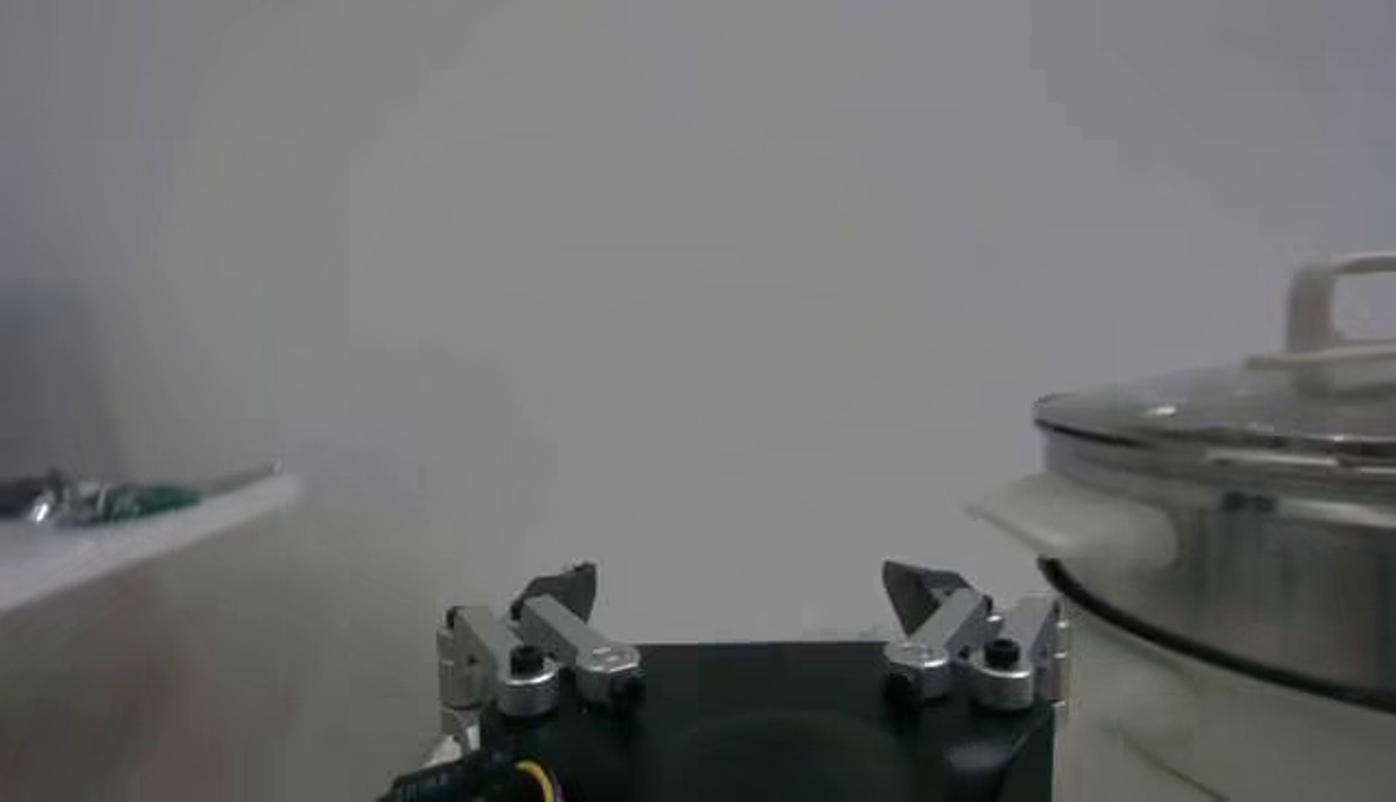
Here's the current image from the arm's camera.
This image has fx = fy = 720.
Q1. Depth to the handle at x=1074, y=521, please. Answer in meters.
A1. 0.273 m

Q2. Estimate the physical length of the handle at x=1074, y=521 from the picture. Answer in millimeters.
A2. 77 mm

